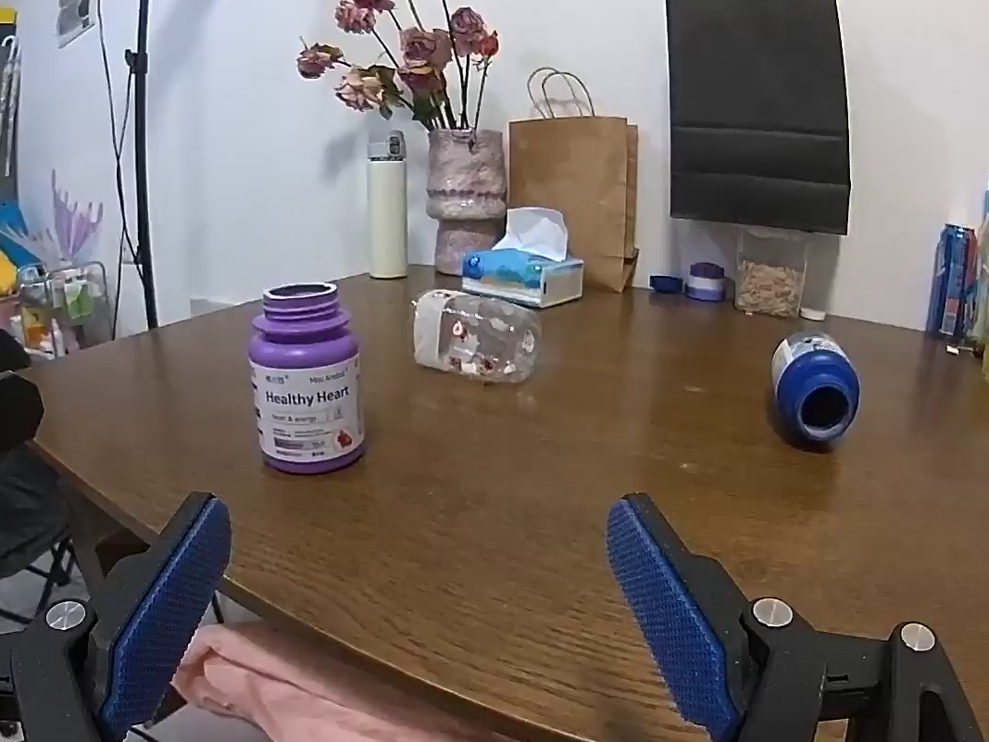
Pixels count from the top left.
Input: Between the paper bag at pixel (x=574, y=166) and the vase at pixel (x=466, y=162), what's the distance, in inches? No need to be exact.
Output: 7
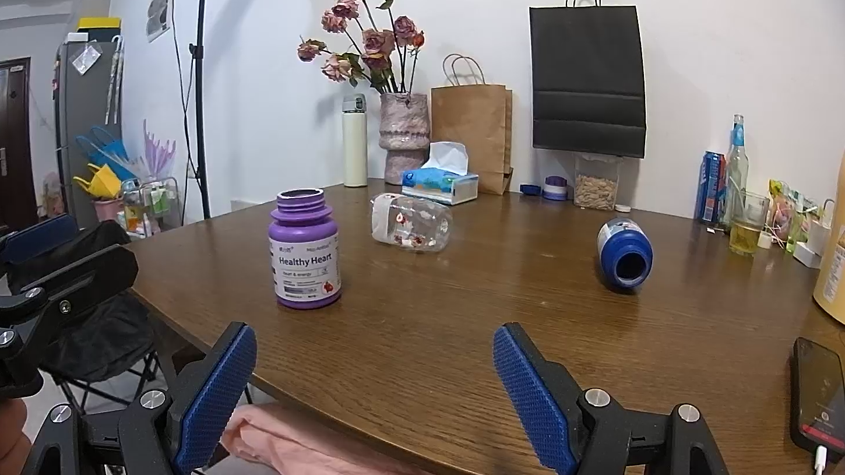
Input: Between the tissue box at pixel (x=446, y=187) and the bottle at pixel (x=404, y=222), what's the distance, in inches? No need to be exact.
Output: 11
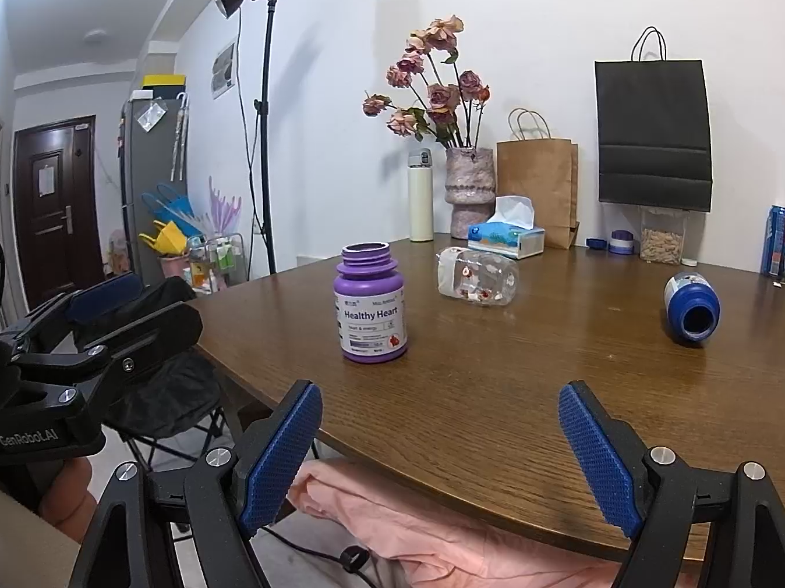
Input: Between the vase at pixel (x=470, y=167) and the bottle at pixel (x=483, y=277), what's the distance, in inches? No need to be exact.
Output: 20
